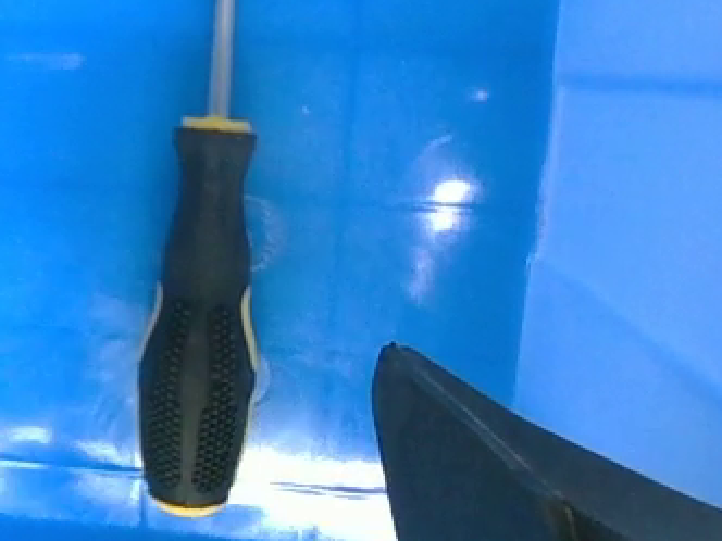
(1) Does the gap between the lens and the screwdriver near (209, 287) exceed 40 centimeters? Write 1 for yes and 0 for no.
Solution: 0
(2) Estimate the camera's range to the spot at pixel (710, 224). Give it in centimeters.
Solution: Approx. 13.8 centimeters
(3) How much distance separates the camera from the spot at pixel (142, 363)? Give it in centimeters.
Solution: Approx. 20.0 centimeters
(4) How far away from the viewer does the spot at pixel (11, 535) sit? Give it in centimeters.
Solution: Approx. 21.7 centimeters
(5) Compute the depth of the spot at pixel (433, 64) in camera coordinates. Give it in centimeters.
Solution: Approx. 20.5 centimeters
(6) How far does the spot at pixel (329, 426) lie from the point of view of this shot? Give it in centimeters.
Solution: Approx. 22.0 centimeters
